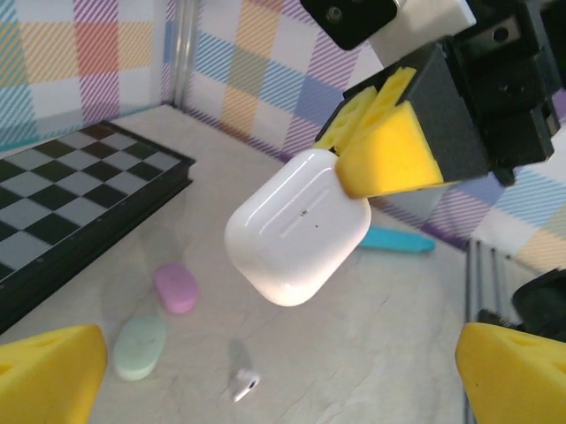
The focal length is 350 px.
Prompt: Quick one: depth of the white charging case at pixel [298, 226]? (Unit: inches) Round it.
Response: 5 in

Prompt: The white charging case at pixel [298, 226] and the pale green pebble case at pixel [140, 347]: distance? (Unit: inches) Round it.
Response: 10 in

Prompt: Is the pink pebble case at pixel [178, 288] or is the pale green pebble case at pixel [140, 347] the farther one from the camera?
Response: the pink pebble case

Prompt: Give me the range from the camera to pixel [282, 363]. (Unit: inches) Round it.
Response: 15 in

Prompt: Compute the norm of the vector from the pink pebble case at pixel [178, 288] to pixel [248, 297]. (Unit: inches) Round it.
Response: 4 in

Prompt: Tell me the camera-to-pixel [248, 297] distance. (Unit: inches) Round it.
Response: 17 in

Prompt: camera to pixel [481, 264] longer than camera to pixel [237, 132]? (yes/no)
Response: no

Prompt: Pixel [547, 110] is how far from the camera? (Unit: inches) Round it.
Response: 6 in

